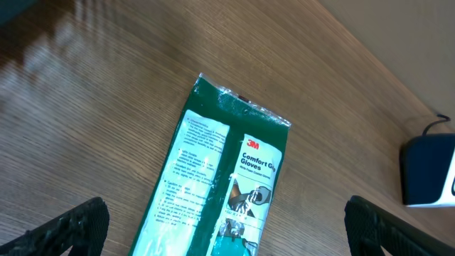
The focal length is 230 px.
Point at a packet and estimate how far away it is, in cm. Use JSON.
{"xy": [204, 217], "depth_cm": 23.0}
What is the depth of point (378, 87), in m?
0.412
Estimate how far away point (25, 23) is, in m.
0.210
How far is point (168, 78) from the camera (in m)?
0.257
